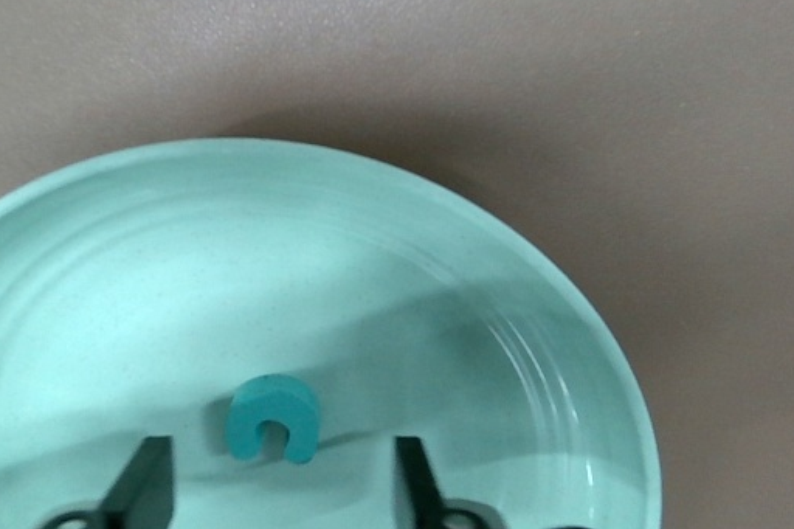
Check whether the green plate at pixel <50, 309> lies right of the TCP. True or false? false
